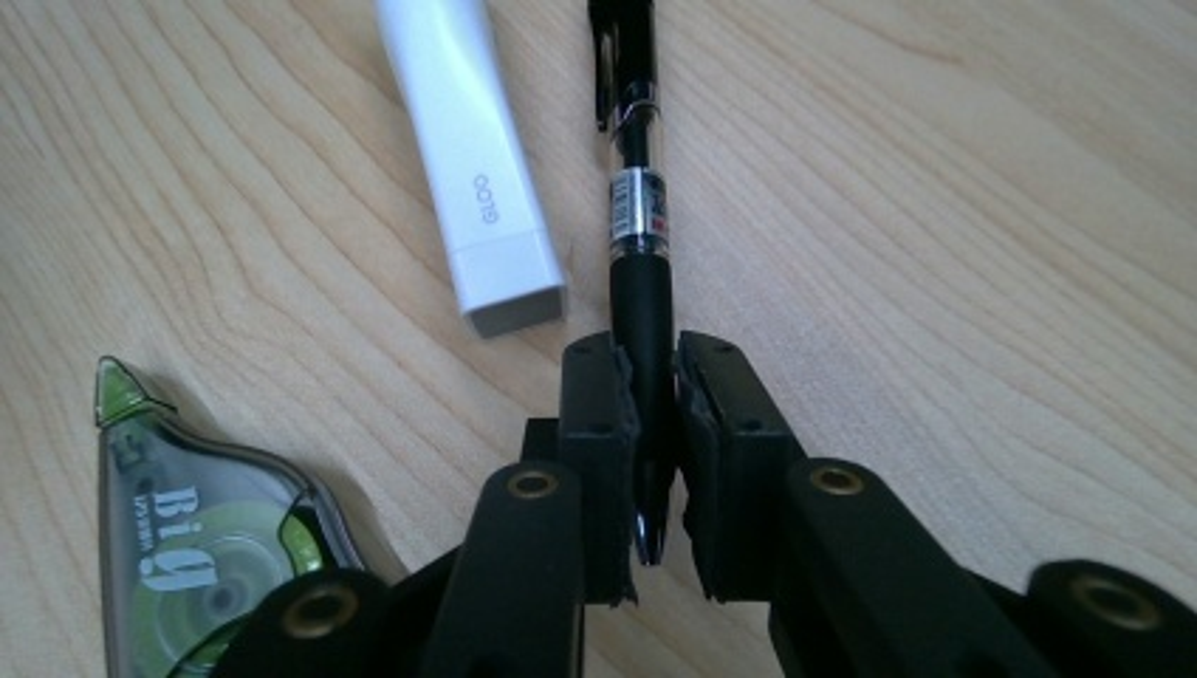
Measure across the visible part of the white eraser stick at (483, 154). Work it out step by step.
True size ~ 1.9 cm
Opposite edges: (426, 171), (521, 144)
Size in the image = sqrt((521 - 426)**2 + (171 - 144)**2) = 99 px
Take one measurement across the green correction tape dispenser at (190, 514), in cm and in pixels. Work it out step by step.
True size ~ 3.9 cm
Opposite edges: (100, 518), (340, 510)
Size in the image = sqrt((340 - 100)**2 + (518 - 510)**2) = 240 px
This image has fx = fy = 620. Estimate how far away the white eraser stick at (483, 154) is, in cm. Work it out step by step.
Distance = focal length * true size / size in the image = 620 * 1.9 / 99 = 11.9 cm
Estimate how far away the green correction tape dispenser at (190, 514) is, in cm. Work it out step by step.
Distance = focal length * true size / size in the image = 620 * 3.9 / 240 = 10.1 cm
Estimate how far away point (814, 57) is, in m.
0.150
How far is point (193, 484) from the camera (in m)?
0.104
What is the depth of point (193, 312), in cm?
12.8
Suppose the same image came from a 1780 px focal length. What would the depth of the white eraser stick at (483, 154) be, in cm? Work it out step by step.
Distance = focal length * true size / size in the image = 1780 * 1.9 / 99 = 34.2 cm
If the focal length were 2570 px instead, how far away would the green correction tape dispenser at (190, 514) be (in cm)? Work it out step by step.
Distance = focal length * true size / size in the image = 2570 * 3.9 / 240 = 41.8 cm
